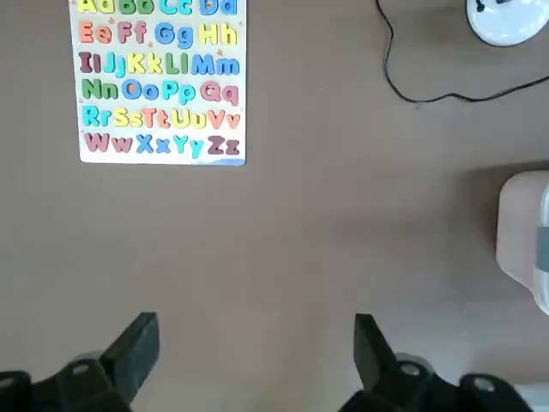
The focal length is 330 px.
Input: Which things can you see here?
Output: Alphabet board, dark cable, round white object, pale rounded box-like object, black gripper fingers
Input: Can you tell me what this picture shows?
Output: Two black gripper fingers reach in over a plain greyish-brown surface with a colourful alphabet board, a dark cable and a couple of pale objects near the edges.
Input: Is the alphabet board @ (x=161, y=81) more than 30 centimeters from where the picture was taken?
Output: Yep
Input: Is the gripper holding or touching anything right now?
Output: No, nothing
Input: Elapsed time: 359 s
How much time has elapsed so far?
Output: 359 seconds
